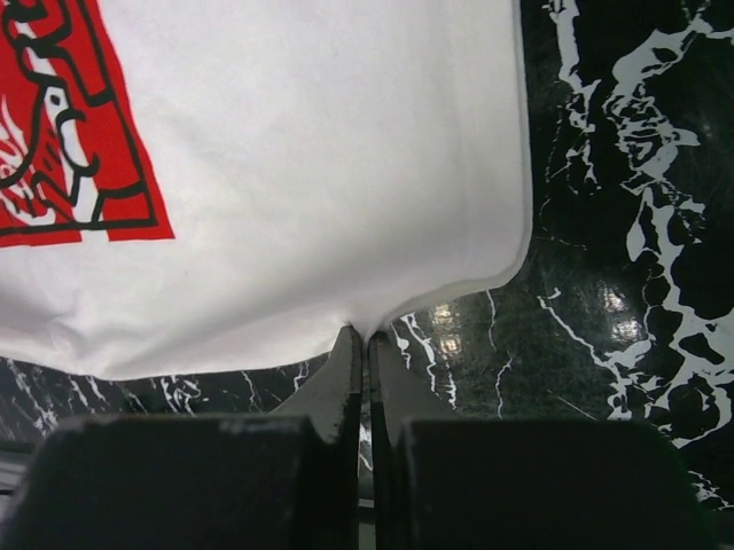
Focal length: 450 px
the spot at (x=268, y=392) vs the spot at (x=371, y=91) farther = The spot at (x=268, y=392).
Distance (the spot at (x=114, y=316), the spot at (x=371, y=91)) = 26 centimetres.
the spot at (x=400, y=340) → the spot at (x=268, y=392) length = 12 centimetres.
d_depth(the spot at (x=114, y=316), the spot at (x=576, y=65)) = 16 centimetres.
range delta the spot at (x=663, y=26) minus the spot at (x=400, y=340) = -10 centimetres.
